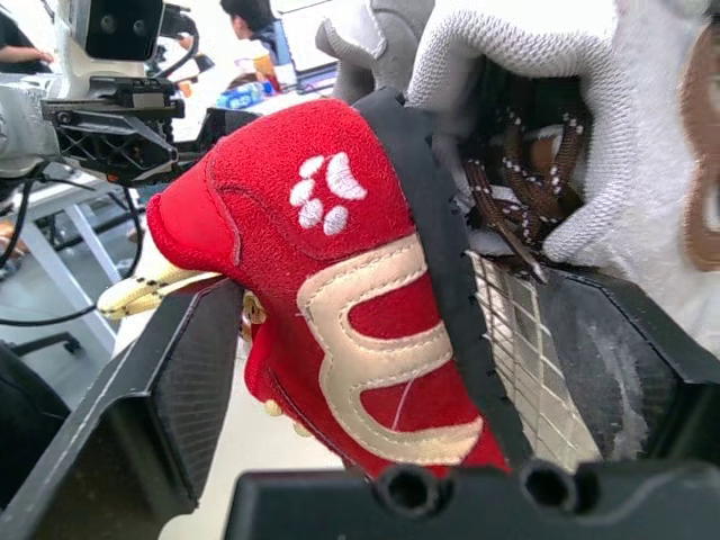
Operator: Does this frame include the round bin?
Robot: no
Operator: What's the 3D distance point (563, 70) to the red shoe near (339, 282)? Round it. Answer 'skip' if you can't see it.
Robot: about 6 cm
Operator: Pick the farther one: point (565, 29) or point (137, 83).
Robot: point (137, 83)
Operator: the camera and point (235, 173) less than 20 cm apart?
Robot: yes
